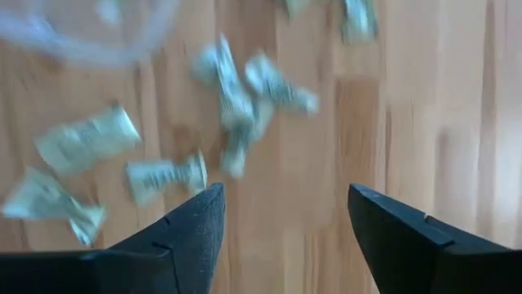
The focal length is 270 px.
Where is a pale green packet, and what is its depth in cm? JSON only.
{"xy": [41, 201], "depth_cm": 17.8}
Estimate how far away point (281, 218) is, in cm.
20.8
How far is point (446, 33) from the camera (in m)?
0.21
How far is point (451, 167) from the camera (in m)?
0.23
